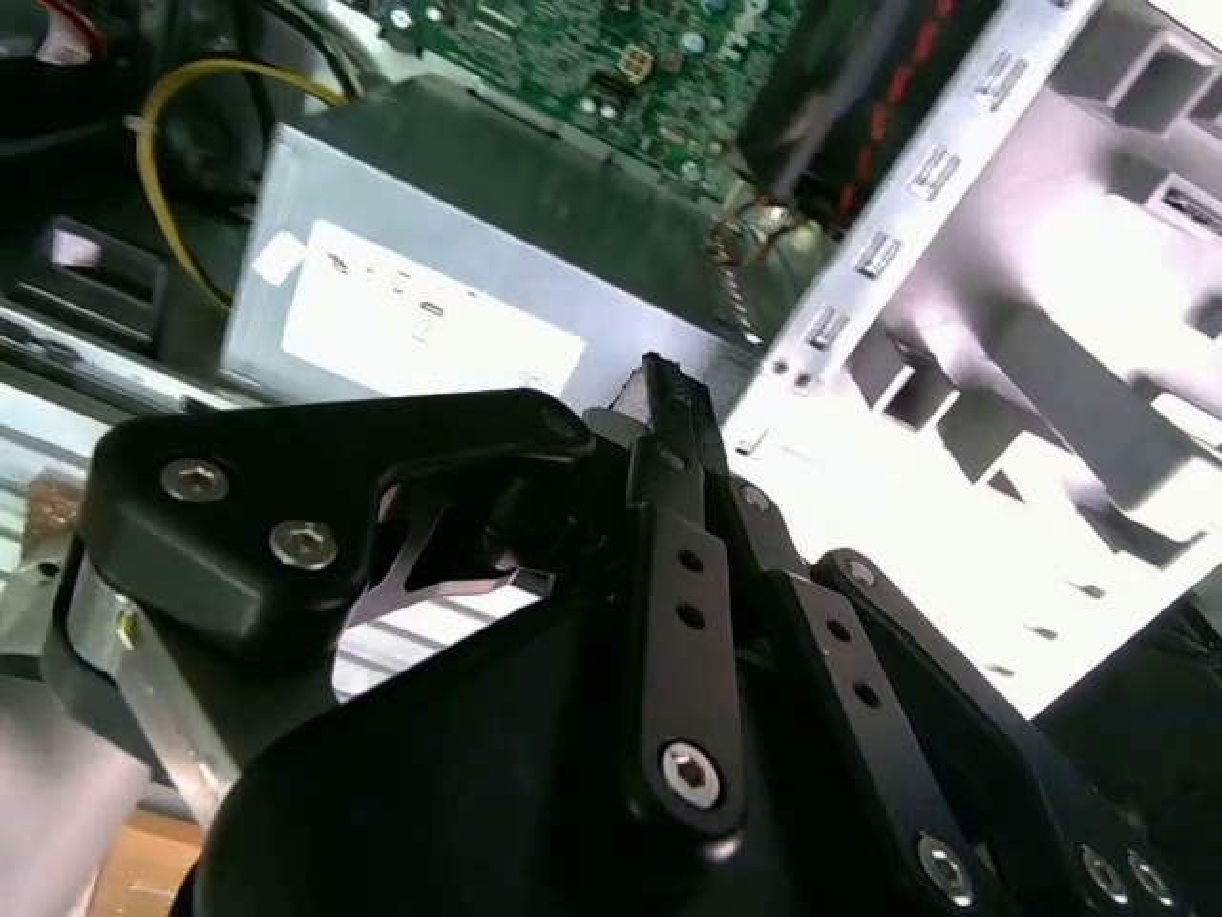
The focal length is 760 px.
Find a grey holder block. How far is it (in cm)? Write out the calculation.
Location: (1156, 472)
Endpoints: (1081, 457), (1134, 394)
Span in pixels = sqrt((1134 - 1081)^2 + (457 - 394)^2) = 82 px
Real span: about 2.9 cm
Distance = focal length * real span / span in pixels = 760 * 2.9 / 82 = 26.9 cm
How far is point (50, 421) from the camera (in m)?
0.221
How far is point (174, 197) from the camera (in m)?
0.339
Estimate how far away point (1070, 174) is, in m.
0.327
